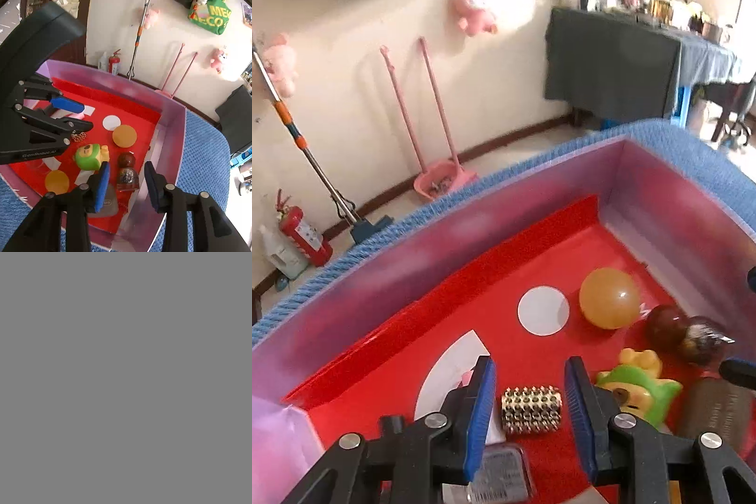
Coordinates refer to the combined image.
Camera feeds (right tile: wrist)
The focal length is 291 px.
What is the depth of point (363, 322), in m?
0.14
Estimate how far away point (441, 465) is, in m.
0.06
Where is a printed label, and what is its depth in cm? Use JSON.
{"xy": [501, 471], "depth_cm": 12.1}
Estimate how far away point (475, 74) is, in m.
0.96
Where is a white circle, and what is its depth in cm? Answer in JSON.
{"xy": [544, 312], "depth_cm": 17.8}
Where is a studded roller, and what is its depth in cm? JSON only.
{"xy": [531, 408], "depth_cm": 13.5}
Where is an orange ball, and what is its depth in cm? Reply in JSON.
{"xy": [609, 299], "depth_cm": 16.2}
